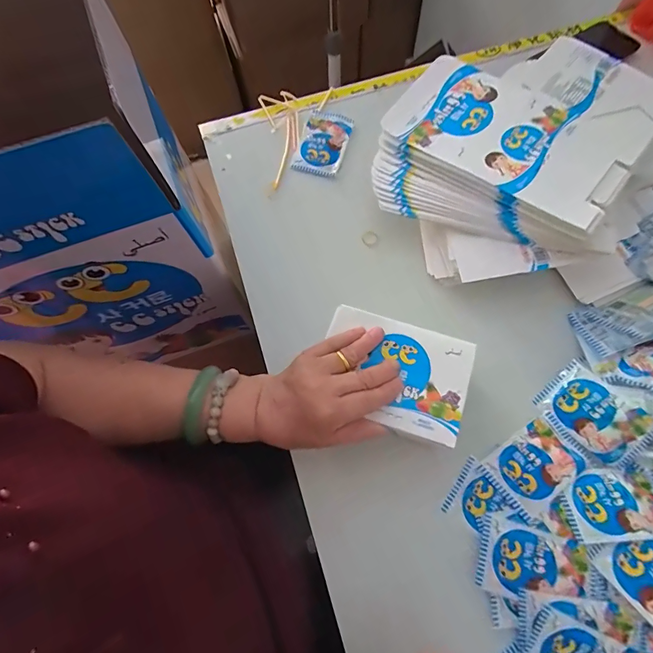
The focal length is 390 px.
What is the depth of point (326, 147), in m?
0.547
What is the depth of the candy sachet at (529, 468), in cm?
40.1
